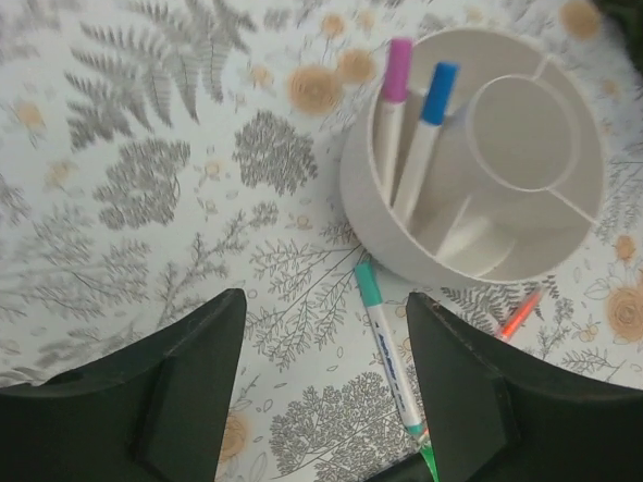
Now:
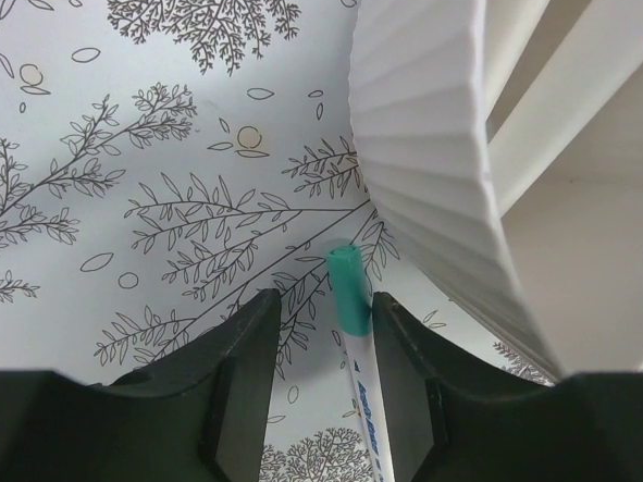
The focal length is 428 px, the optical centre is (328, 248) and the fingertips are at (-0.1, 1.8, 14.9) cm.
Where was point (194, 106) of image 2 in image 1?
[277, 210]
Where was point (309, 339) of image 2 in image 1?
[344, 318]
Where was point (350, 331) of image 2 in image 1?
[373, 302]
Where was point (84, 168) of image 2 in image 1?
[232, 242]
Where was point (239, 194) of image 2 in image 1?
[301, 246]
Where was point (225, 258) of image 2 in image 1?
[297, 278]
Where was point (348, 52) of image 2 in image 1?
[339, 182]
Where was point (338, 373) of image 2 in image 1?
[363, 338]
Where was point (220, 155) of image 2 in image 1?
[290, 229]
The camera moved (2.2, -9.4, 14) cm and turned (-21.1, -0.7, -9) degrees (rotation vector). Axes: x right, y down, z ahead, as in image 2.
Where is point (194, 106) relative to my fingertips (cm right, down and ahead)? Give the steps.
In image 1: (277, 210)
Lens distortion: small
Without the rotation = (277, 210) rotated by (21.1, 0.7, 9) degrees = (298, 30)
Parallax in x = 298 - 194 = 104 px
Pixels from centre = 298 - 328 = -30 px
Depth = (focal length * move right - pixels from centre * move ahead) / parallax = (428 * 2.2 - (-30) * 14) / 104 = (941.6 - (-420)) / 104 = 1361.6 / 104 = 13.1 cm
Right of the camera = (x - centre x) * depth / focal length = (194 - 328) * 13.1 / 428 = -4.1 cm
Down from the camera = (y - centre y) * depth / focal length = (106 - 248) * 13.1 / 428 = -4.3 cm
From the fingertips = (right, down, depth) - fingertips = (-4.1, -4.3, 13.1) - (-0.1, 1.8, 14.9) = (-4.0, -6.1, -1.8) cm
Would closing now pinch that exact spot? no
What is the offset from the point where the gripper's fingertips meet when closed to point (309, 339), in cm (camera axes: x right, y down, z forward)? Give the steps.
In image 1: (344, 318)
Lens distortion: small
Without the rotation = (344, 318) rotated by (21.1, 0.7, 9) degrees = (351, 161)
Parallax in y = 161 - 339 = -178 px
Pixels from centre = 161 - 248 = -87 px
Depth = (focal length * move down - pixels from centre * move ahead) / parallax = (428 * (-9.4) - (-87) * 14) / (-178) = (-4023.2 - (-1218)) / (-178) = -2805.2 / (-178) = 15.8 cm
Right of the camera = (x - centre x) * depth / focal length = (309 - 328) * 15.8 / 428 = -0.7 cm
Down from the camera = (y - centre y) * depth / focal length = (339 - 248) * 15.8 / 428 = 3.4 cm
From the fingertips = (right, down, depth) - fingertips = (-0.7, 3.4, 15.8) - (-0.1, 1.8, 14.9) = (-0.6, 1.6, 0.9) cm
Would closing now pinch that exact spot? maybe
